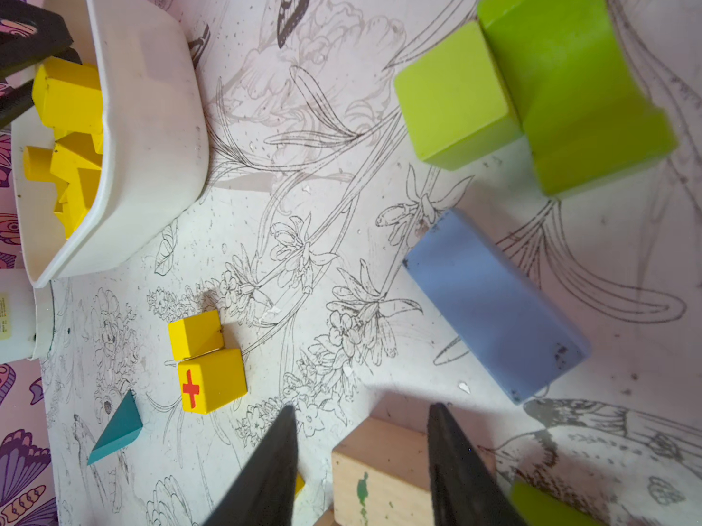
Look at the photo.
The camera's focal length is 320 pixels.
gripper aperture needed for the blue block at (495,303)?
3 centimeters.
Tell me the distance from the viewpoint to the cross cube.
20 centimeters.
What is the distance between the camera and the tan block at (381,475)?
12 centimeters.
